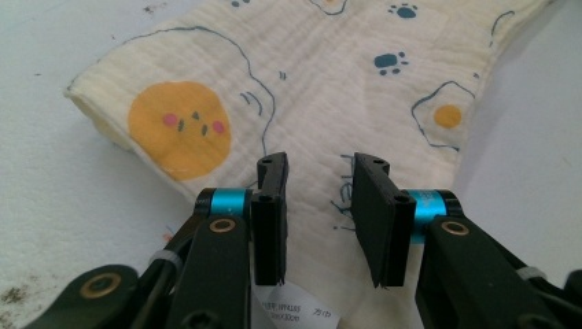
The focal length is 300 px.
estimated depth of the surface at (239, 309): 1.9 inches
estimated depth of the surface at (158, 162): 4.2 inches
estimated depth of the surface at (177, 58): 4.8 inches
estimated depth of the surface at (492, 122): 5.5 inches
estimated depth of the surface at (490, 17): 6.2 inches
